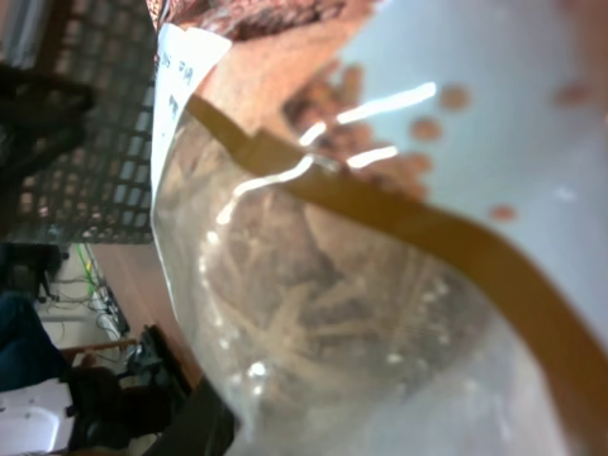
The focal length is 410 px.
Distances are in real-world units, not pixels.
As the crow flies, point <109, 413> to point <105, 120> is 36.9 centimeters.
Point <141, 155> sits 55.6 centimeters from the camera.
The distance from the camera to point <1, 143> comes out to 24.6 centimeters.
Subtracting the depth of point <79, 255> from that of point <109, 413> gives -206.8 centimeters.
